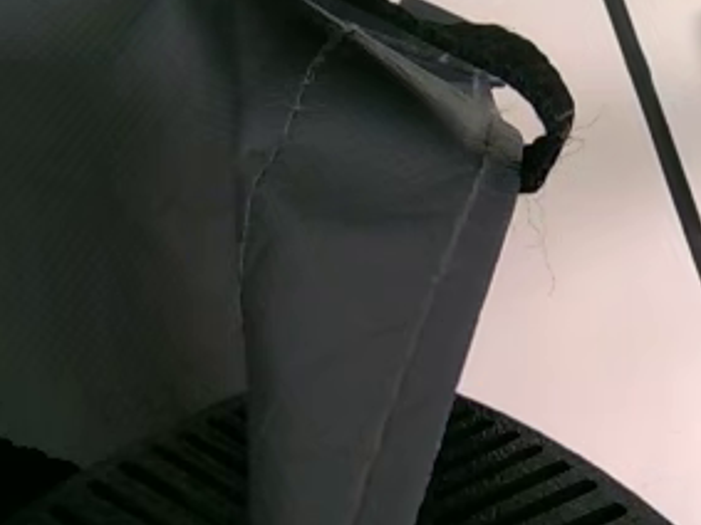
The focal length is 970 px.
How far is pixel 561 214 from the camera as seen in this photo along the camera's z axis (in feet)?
1.628

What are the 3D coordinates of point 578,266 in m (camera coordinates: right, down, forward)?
(0.118, 0.002, 0.495)

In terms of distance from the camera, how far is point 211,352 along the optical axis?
0.314 meters

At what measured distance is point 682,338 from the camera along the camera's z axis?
52.2 centimetres

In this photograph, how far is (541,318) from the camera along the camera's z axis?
472mm

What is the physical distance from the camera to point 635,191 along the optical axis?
53.3 cm

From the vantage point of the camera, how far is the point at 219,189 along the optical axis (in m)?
0.323

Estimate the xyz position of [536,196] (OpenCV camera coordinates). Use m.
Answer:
(0.095, -0.033, 0.490)

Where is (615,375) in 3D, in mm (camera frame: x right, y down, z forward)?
(137, 58, 489)

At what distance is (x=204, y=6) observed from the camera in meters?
0.333

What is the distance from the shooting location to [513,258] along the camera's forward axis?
47.1 cm

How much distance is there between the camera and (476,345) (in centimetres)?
44.4
